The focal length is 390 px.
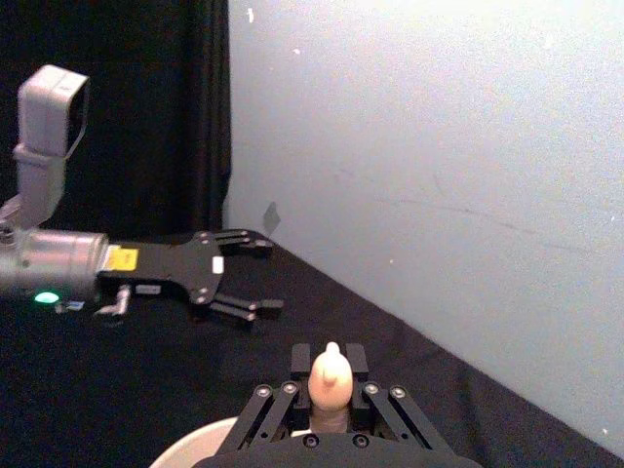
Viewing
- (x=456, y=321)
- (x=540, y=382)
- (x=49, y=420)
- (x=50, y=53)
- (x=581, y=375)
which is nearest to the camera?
(x=49, y=420)

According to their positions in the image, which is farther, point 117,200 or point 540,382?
point 117,200

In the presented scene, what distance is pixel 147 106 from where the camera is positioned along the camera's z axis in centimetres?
87.7

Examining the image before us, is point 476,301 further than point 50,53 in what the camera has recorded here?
No

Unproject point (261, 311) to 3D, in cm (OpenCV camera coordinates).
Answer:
(-4.0, 6.4, 31.9)

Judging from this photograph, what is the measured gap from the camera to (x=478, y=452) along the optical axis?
1.093 feet

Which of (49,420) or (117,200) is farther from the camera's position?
(117,200)

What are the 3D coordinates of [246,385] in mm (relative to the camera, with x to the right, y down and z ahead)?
(-65, 154, 389)

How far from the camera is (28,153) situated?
0.745ft

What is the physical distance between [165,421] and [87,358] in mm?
132

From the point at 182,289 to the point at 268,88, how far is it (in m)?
0.57

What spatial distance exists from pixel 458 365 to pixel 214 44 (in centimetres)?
81.9

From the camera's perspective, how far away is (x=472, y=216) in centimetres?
44.8

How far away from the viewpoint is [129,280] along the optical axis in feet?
1.00

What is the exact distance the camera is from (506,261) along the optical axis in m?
0.42

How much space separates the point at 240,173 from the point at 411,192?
510mm

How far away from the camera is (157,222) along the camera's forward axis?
96.9 cm

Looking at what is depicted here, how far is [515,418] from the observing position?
376 millimetres

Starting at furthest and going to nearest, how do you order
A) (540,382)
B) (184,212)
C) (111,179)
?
(184,212) → (111,179) → (540,382)

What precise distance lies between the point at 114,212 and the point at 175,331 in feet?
1.83

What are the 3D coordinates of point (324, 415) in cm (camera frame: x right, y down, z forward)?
(0.5, 6.4, 13.5)

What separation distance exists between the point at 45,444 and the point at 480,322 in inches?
17.43

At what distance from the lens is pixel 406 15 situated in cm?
49.2
